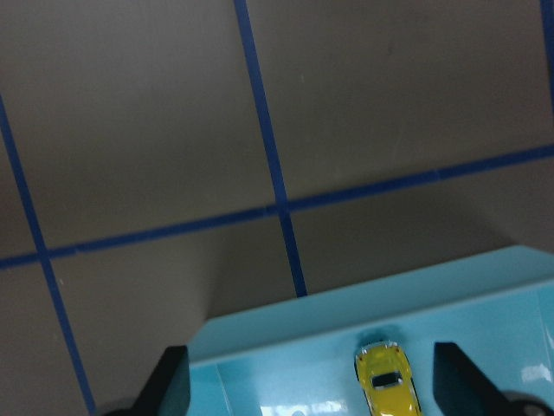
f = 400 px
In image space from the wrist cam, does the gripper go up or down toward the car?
Down.
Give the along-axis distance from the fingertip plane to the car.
6.9in.
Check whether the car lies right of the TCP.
Yes.
